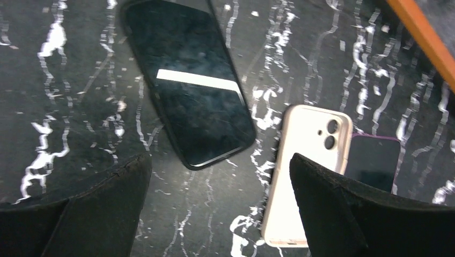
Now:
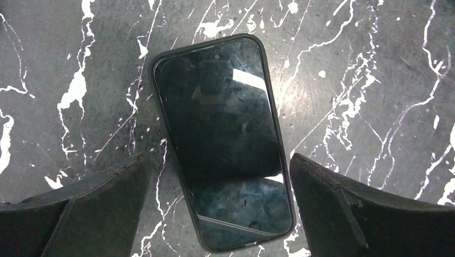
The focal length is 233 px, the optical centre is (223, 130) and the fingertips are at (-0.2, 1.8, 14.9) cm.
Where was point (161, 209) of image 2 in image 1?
[144, 141]
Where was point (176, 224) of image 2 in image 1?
[159, 153]
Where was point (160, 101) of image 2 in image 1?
[131, 44]
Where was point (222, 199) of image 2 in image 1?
[195, 119]
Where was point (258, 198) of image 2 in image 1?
[224, 114]
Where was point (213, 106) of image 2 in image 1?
[176, 40]
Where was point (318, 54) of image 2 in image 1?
out of view
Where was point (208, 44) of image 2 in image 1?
out of view
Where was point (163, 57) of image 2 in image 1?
[130, 2]
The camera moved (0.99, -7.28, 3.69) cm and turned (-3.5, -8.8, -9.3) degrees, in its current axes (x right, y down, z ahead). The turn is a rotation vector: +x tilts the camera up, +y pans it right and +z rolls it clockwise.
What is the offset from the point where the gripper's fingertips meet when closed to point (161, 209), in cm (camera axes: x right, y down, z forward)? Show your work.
Match in image 1: (144, 141)
Lens distortion: small
With the camera's turn undone = (144, 141) rotated by (3.5, 8.8, 9.3) degrees = (182, 117)
Shift in y = 117 - 209 = -92 px
Pixels from centre = 117 - 130 = -13 px
Depth = (focal length * move down - pixels from centre * move ahead) / shift = (233 * (-7.28) - (-13) * 3.69) / (-92) = (-1696.24 - (-47.97)) / (-92) = -1648.27 / (-92) = 17.9 cm
Right of the camera = (x - centre x) * depth / focal length = (161 - 223) * 17.9 / 233 = -4.8 cm
Down from the camera = (y - centre y) * depth / focal length = (209 - 130) * 17.9 / 233 = 6.1 cm
From the fingertips = (right, down, depth) - fingertips = (-4.8, 6.1, 17.9) - (-0.2, 1.8, 14.9) = (-4.6, 4.3, 3.0) cm
Would closing now pinch that exact spot? no
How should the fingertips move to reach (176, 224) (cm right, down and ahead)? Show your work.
Match in image 1: (159, 153)
Lens distortion: small
With the camera's turn undone = (159, 153) rotated by (3.5, 8.8, 9.3) degrees = (195, 131)
Shift in y = 131 - 224 = -93 px
Pixels from centre = 131 - 130 = 1 px
Depth = (focal length * move down - pixels from centre * move ahead) / shift = (233 * (-7.28) - 1 * 3.69) / (-93) = (-1696.24 - 3.69) / (-93) = -1699.93 / (-93) = 18.3 cm
Right of the camera = (x - centre x) * depth / focal length = (176 - 223) * 18.3 / 233 = -3.7 cm
Down from the camera = (y - centre y) * depth / focal length = (224 - 130) * 18.3 / 233 = 7.4 cm
From the fingertips = (right, down, depth) - fingertips = (-3.7, 7.4, 18.3) - (-0.2, 1.8, 14.9) = (-3.5, 5.6, 3.4) cm
Would closing now pinch that exact spot? no
